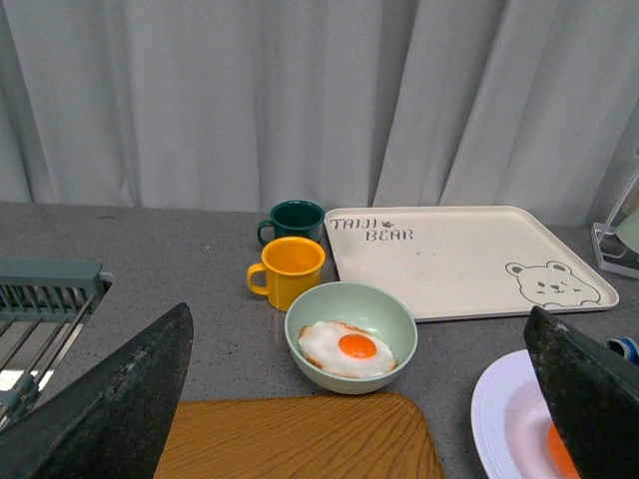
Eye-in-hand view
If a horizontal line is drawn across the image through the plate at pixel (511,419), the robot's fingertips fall above it.
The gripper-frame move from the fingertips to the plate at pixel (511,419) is 6.6 in to the right, 10.1 in down and 6.2 in forward.
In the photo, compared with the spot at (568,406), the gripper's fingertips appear higher.
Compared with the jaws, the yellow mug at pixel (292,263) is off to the left.
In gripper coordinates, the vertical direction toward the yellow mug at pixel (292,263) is down.
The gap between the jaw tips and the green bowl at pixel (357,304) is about 14.3 in.
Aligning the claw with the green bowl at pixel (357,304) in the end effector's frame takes 1.4 in to the right and 8.7 in down.
